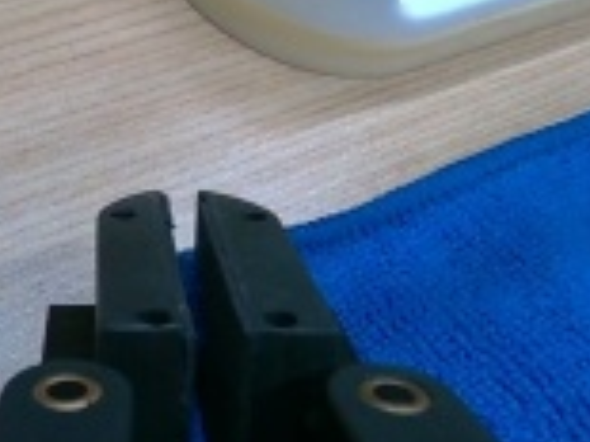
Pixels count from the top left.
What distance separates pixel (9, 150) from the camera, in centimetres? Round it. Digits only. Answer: 12
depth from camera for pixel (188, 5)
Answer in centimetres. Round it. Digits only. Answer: 16
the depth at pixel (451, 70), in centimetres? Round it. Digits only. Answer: 18
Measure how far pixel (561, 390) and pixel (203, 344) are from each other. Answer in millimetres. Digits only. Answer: 70
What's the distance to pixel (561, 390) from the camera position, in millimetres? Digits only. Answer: 139
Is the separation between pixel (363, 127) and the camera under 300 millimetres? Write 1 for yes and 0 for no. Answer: 1
